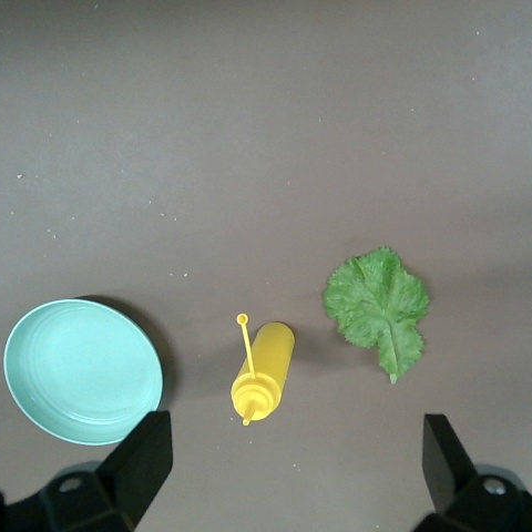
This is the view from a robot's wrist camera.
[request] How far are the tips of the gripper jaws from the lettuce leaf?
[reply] Approx. 35.8 centimetres
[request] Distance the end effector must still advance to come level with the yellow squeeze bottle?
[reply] Approx. 22.1 centimetres
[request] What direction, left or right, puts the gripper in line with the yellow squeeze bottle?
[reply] Left
